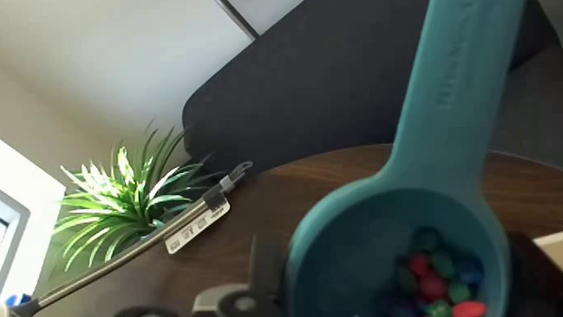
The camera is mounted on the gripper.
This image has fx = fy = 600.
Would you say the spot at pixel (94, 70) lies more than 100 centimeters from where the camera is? yes
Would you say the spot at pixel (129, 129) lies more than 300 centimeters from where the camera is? no
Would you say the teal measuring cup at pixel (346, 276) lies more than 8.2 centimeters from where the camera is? yes
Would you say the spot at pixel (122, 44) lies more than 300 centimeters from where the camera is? no
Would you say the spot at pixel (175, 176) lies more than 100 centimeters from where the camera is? yes
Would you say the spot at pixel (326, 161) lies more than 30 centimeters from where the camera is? yes
